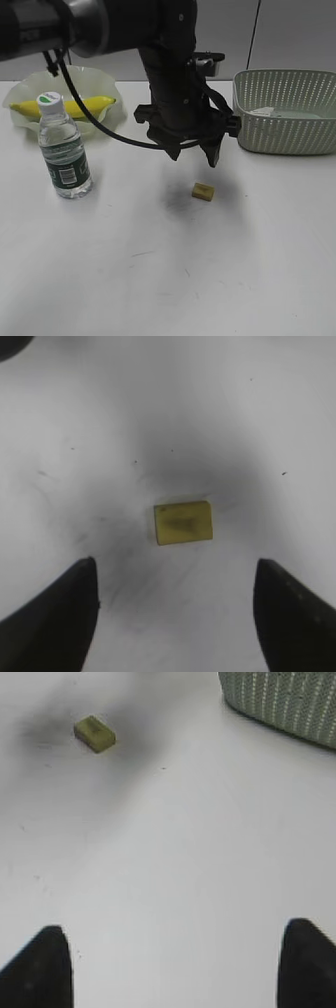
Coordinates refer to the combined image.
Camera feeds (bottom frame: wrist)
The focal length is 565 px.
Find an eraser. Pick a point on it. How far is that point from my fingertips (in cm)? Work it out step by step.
Where the fingertips would meet: at (178, 966), depth: about 12.1 cm
Eraser: at (94, 732), depth: about 48.2 cm
Forward = object depth - fingertip depth = 48.2 - 12.1 = 36.1 cm
Right of the fingertips: about -7.5 cm
Down from the fingertips: about -12.4 cm
Distance = sqrt(forward^2 + right^2 + down^2) = sqrt(36.1^2 + (-7.5)^2 + (-12.4)^2) = 38.9 cm
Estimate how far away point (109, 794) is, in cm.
45.3
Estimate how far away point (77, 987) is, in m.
0.353
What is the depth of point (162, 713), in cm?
51.8
